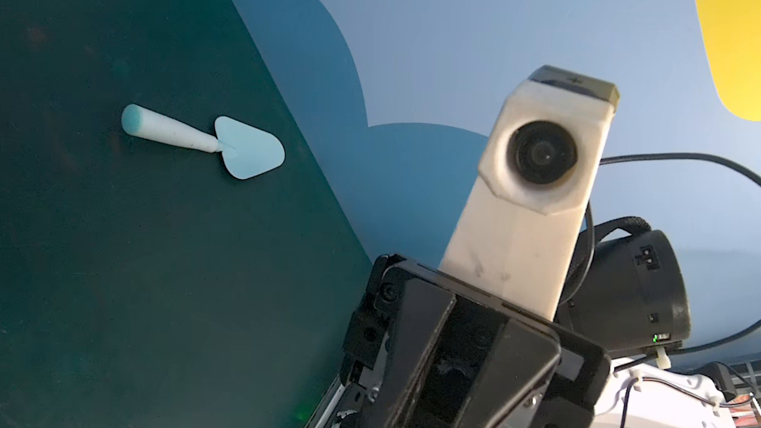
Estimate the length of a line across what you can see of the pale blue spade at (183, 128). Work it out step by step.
Real size: about 18.0 cm
Edges: (126, 107), (279, 165)
Size in the image = sqrt((279 - 126)^2 + (165 - 107)^2) = 164 px
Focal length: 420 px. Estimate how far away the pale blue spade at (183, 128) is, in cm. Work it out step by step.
Distance = focal length * real size / size in the image = 420 * 18.0 / 164 = 46.1 cm
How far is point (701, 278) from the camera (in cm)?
59.0
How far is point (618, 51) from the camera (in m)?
0.506
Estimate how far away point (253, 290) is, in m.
0.470
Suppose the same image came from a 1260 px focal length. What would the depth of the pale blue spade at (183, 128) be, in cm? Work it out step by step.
Distance = focal length * real size / size in the image = 1260 * 18.0 / 164 = 138.3 cm
